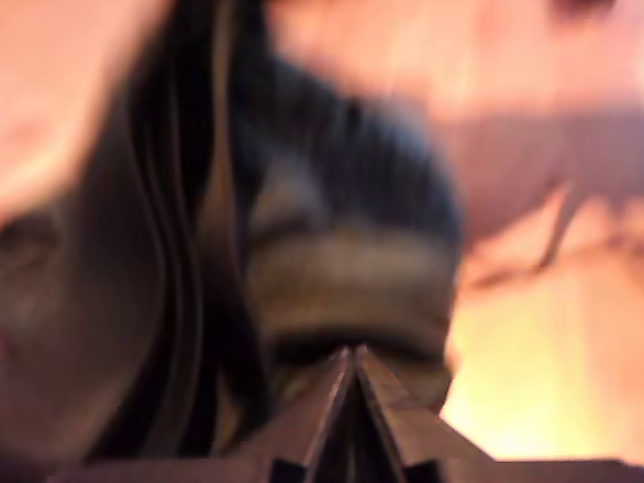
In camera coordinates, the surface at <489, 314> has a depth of 18 cm.
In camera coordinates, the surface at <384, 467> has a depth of 9 cm.
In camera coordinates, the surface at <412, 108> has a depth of 27 cm.
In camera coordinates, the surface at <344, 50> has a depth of 31 cm.
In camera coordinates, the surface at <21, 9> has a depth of 39 cm.
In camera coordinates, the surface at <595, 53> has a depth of 29 cm.
